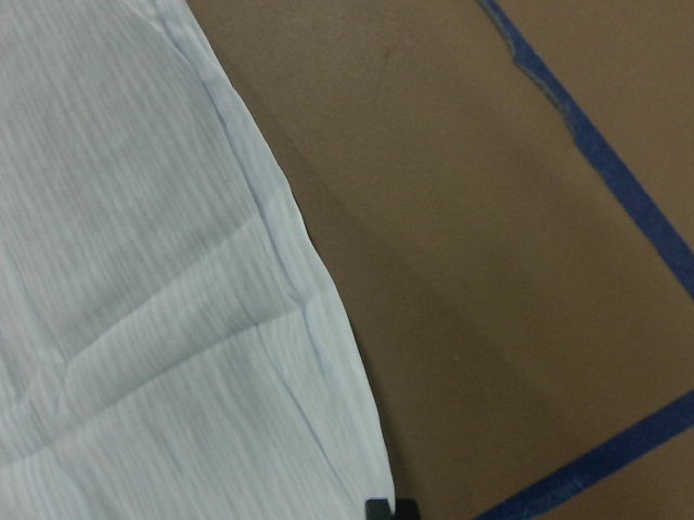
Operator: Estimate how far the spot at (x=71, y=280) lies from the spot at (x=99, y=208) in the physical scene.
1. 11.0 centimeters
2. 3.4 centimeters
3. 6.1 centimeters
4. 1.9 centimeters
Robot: 2.
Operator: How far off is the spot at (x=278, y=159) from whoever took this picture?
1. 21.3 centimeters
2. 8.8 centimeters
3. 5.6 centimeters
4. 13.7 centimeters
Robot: 1.
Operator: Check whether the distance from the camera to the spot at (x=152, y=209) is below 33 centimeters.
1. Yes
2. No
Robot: 1.
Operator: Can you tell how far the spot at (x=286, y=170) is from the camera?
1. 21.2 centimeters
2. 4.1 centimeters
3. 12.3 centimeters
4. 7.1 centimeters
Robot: 1.
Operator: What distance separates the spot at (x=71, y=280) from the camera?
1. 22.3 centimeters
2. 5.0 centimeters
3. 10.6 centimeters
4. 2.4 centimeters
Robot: 1.
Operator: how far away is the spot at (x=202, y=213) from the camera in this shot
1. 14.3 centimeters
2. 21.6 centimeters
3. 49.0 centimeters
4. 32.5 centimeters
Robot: 2.
